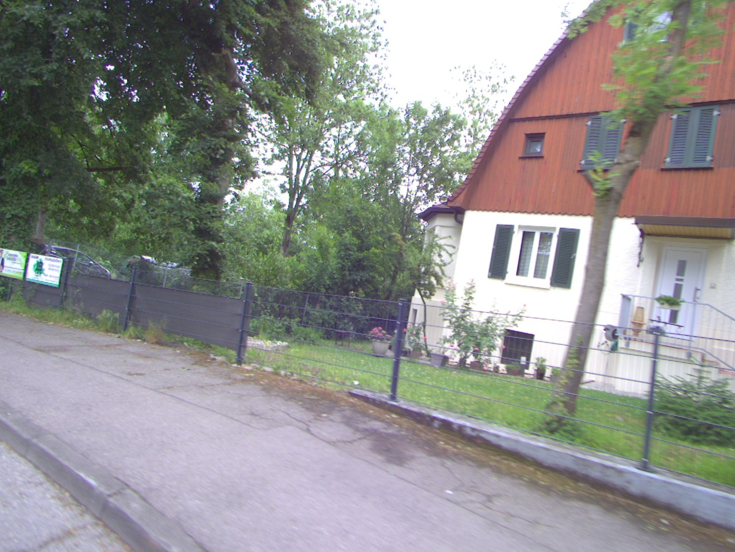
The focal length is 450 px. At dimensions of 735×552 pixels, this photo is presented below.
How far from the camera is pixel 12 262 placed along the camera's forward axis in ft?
29.8

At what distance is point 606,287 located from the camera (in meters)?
4.26

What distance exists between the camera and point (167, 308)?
7262 millimetres

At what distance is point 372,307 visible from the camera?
60.1ft

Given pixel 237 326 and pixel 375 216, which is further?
pixel 375 216

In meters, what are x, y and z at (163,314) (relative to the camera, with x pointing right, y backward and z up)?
(-3.20, -7.37, -0.59)

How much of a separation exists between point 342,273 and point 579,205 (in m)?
8.33

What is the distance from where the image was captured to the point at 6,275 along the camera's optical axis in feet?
31.1

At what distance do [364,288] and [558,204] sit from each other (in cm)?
842

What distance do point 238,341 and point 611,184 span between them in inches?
197

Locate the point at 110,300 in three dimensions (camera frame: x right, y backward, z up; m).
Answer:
(-4.29, -7.89, -0.40)

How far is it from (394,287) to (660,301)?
10.9 m

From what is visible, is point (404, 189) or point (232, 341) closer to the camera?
point (232, 341)

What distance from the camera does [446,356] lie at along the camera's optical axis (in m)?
10.5

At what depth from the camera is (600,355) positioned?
33.9 feet

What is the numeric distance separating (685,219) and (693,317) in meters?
2.25

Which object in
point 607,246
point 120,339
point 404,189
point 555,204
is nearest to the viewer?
point 607,246

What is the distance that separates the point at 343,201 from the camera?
55.7ft

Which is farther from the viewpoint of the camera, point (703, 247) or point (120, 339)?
point (703, 247)

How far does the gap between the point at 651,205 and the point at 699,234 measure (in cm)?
122

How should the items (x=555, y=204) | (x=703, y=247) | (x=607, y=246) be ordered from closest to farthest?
(x=607, y=246), (x=703, y=247), (x=555, y=204)

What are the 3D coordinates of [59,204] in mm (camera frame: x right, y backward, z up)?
(-9372, -14567, 2094)

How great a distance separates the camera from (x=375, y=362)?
9094mm
